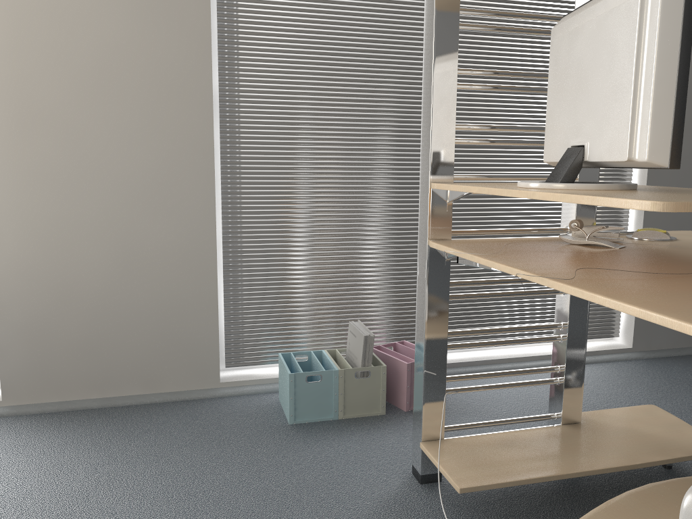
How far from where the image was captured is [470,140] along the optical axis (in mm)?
1677

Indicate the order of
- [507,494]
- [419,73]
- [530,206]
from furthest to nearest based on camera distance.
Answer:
[530,206]
[419,73]
[507,494]

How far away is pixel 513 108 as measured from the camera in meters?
2.68

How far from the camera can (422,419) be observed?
5.72ft

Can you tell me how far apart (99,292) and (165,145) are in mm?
609

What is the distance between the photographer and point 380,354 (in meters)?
2.41

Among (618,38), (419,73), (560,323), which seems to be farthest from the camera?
(419,73)

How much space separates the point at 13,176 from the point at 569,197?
1.93 m

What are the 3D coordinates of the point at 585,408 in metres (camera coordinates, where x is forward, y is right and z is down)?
(2.35, 0.94, 0.58)

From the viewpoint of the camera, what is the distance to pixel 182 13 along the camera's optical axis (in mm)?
2197

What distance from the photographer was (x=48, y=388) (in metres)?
2.28

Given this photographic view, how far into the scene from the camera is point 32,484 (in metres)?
1.76

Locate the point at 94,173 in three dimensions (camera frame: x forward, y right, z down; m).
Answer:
(2.20, -0.92, -0.32)

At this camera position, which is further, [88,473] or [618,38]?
[88,473]

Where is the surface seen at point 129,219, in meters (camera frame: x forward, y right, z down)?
(2.26, -0.82, -0.15)

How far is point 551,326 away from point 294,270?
3.61ft

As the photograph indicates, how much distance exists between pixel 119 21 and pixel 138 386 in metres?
1.37

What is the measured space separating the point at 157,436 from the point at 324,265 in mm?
944

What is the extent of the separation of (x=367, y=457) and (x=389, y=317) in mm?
838

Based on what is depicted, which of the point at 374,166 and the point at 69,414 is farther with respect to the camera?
the point at 374,166

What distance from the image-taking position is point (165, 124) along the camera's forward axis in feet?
7.35

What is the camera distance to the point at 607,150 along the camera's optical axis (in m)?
1.18
